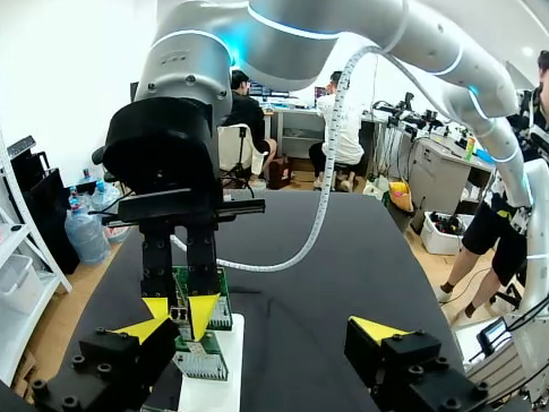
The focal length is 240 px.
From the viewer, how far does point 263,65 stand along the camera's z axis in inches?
7.82

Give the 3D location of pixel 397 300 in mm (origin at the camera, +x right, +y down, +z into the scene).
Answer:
(233, 168, 376)

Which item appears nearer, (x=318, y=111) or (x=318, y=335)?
(x=318, y=335)

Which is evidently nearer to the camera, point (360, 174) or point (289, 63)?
point (289, 63)

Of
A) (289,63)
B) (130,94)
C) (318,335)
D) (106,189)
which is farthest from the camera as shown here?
(130,94)

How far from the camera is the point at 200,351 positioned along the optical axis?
186 millimetres

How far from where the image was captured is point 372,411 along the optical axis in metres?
0.208

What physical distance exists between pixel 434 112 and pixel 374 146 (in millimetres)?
861

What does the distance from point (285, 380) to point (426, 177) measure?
1.968m

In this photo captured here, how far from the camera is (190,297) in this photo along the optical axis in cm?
15.7

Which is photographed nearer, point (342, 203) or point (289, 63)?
point (289, 63)

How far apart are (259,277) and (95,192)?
5.384 ft

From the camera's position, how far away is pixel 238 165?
1760 mm

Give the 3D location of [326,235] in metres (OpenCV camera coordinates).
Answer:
(0.119, 0.067, 0.531)

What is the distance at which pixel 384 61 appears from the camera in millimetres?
2317

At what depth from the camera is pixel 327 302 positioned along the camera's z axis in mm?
375

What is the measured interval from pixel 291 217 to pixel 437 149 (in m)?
1.656

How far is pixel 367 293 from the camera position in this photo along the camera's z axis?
1.285ft

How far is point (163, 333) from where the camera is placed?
0.280 feet

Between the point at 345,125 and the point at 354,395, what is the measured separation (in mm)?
1957

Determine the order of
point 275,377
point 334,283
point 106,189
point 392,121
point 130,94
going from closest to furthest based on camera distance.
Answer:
point 275,377 < point 334,283 < point 106,189 < point 392,121 < point 130,94

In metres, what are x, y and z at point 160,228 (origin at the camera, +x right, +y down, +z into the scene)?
(-0.091, 0.016, 0.174)
